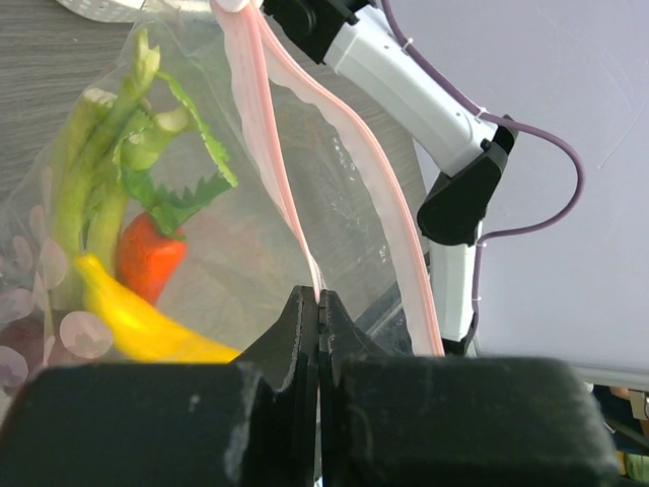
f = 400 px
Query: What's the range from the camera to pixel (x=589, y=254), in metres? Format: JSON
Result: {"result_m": 0.748}
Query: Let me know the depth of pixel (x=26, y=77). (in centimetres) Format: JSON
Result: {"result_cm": 33.2}
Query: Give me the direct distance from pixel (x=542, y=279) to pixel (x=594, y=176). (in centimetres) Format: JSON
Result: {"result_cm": 23.3}
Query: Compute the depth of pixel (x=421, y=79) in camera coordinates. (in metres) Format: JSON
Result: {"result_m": 0.377}
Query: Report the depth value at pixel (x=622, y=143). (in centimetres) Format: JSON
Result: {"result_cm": 65.0}
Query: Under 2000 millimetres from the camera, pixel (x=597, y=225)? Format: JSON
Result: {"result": true}
